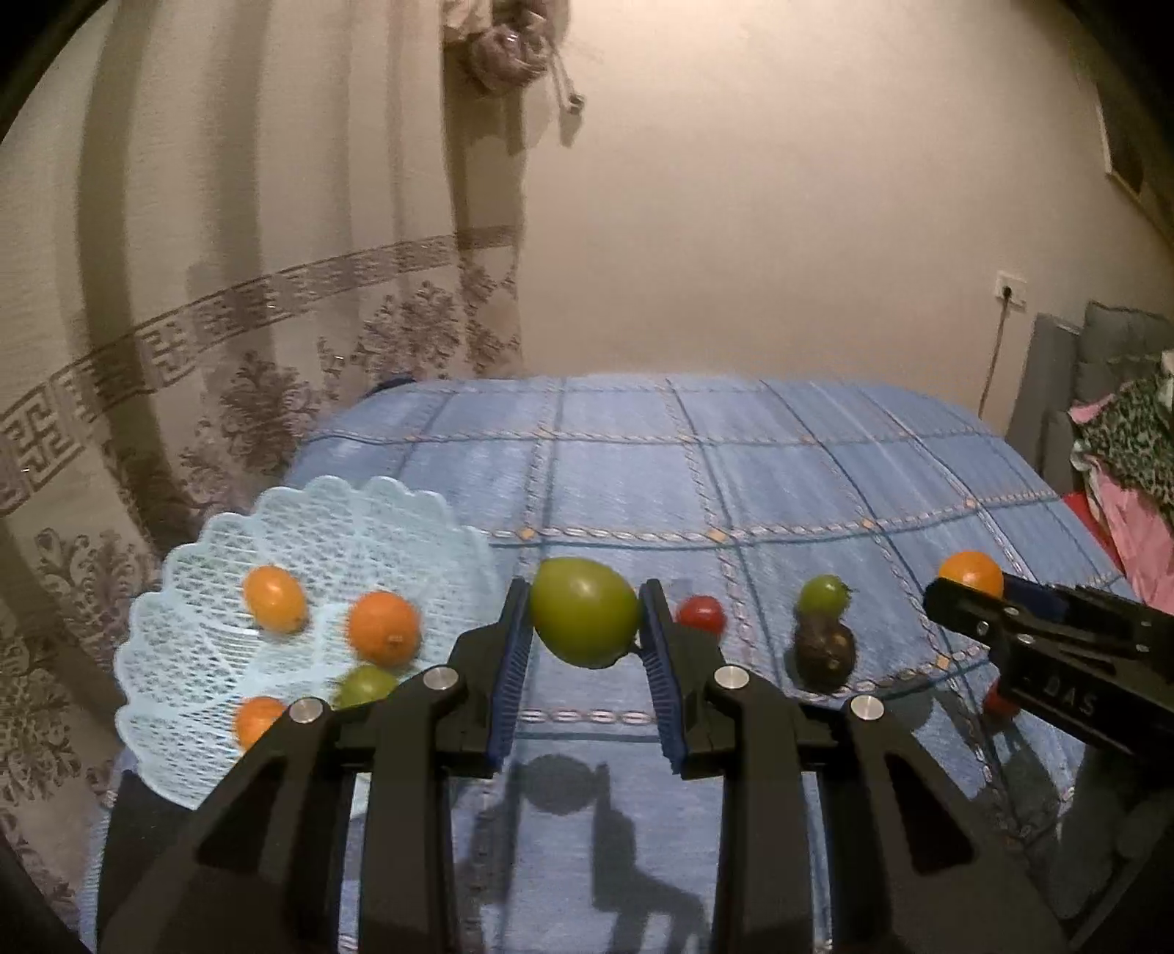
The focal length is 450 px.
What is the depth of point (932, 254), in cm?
86.0
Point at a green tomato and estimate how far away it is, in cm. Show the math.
Pixel: (585, 610)
Endpoints: (567, 662), (598, 562)
Size in the image = √((598 − 567)² + (662 − 562)²) = 105 px
True size ≈ 2.7 cm
Depth = focal length × true size ÷ size in the image = 450 × 2.7 ÷ 105 = 11.6 cm
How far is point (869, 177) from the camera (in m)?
0.80
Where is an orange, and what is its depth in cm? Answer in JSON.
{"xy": [381, 624], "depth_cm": 18.5}
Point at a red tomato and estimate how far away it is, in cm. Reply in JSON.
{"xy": [698, 610], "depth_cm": 21.8}
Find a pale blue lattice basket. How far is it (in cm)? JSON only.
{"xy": [381, 555], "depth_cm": 25.0}
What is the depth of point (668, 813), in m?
0.15
